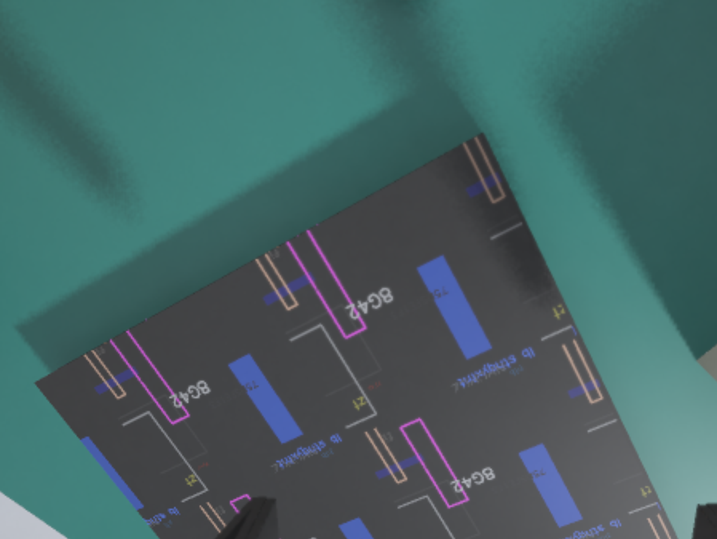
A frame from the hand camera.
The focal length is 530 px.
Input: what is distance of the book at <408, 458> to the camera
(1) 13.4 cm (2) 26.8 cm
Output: 1
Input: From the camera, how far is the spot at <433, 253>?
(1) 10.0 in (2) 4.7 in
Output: 2
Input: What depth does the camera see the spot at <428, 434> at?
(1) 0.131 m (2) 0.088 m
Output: 1
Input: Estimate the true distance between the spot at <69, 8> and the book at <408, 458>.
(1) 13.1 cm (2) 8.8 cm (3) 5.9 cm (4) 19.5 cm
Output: 1
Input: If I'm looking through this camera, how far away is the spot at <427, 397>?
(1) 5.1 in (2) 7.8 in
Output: 1
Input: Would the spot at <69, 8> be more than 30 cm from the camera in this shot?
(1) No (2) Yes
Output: 1
